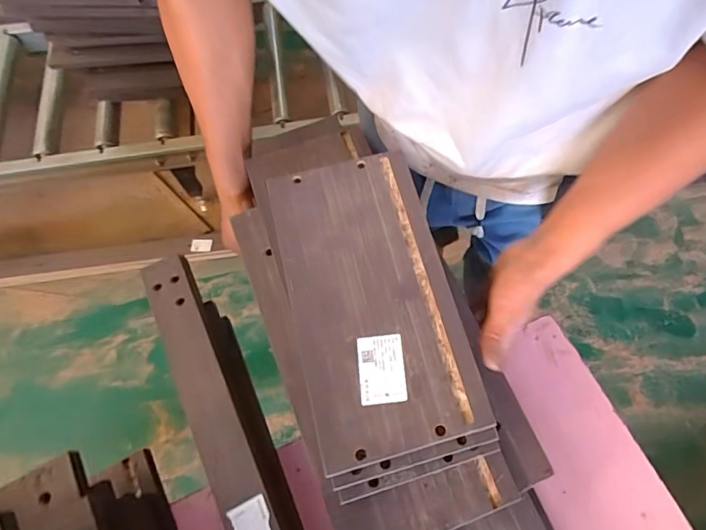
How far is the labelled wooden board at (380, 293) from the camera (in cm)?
45.2
